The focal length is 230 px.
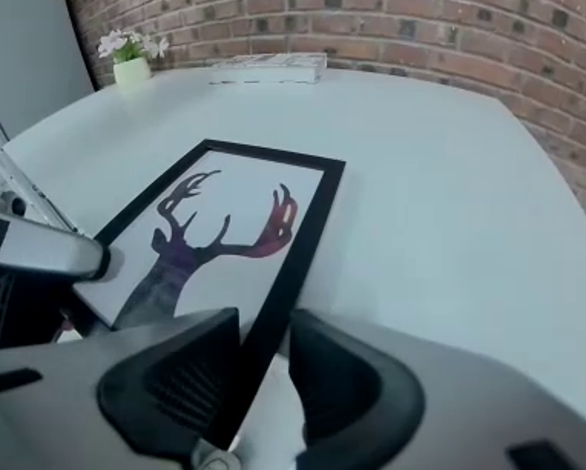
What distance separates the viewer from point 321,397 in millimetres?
93

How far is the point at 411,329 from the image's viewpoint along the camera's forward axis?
0.12 m

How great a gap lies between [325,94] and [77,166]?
0.41 meters

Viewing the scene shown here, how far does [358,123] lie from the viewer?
279 millimetres

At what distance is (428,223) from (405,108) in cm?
25.5

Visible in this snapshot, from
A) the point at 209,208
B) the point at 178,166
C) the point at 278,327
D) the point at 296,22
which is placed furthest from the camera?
the point at 296,22

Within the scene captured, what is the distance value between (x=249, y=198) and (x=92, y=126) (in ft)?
1.37

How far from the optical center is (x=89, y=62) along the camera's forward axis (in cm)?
71.4

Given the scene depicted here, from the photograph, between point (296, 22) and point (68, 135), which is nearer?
point (68, 135)

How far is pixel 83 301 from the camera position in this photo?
12.2 cm

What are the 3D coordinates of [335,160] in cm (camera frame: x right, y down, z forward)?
(4.3, -7.2, 21.8)

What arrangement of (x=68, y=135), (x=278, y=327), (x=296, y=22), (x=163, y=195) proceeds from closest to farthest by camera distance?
(x=278, y=327) → (x=163, y=195) → (x=68, y=135) → (x=296, y=22)

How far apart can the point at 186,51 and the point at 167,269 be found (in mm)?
826

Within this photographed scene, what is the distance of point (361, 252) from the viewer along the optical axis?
6.05 inches

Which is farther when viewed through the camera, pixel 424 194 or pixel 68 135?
pixel 68 135

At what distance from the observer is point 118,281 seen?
0.13 m

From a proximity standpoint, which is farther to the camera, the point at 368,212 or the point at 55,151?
the point at 55,151

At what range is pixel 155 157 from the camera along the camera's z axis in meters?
0.23

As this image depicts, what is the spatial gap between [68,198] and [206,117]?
0.22m

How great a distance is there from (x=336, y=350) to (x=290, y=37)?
684 millimetres

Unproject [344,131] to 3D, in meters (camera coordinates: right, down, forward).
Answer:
(0.066, -0.125, 0.265)

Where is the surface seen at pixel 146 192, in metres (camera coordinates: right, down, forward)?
(-0.138, -0.037, 0.188)

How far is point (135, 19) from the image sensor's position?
1.671ft
